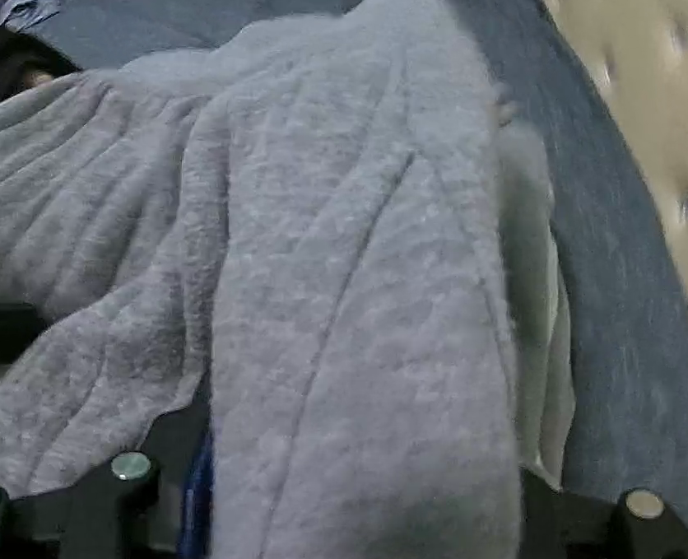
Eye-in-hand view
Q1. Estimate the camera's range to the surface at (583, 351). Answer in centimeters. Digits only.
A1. 30.4

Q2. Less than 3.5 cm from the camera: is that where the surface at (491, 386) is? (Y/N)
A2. N

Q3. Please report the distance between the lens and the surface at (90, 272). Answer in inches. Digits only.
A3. 5.8

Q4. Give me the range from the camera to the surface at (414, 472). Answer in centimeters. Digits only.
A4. 6.7

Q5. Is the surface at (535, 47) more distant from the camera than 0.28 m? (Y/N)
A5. Y

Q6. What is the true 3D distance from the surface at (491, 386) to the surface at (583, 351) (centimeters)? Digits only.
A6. 26.7

